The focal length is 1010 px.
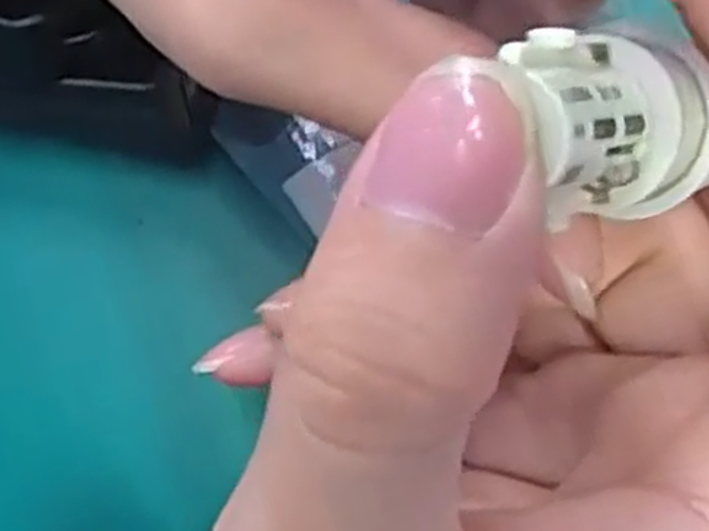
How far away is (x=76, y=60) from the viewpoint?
7.51 inches

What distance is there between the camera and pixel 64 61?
192 millimetres

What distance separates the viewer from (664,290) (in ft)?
0.47

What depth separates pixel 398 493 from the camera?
94mm

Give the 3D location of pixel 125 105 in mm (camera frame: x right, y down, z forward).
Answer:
(-44, -31, 196)

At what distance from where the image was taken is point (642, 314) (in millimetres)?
146

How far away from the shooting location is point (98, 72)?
0.628 feet

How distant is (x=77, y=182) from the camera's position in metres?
0.23

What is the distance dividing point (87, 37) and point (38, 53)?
0.01 meters

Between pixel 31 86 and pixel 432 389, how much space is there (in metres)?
0.14

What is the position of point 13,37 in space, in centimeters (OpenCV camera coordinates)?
(-6.4, -4.3, 18.9)

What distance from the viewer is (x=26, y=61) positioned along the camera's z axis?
0.19m

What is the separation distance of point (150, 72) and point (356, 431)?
11.8 cm

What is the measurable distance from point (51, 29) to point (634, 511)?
13.3 centimetres

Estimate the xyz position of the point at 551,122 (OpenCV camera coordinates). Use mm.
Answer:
(18, -13, 94)

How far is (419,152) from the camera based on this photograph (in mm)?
95
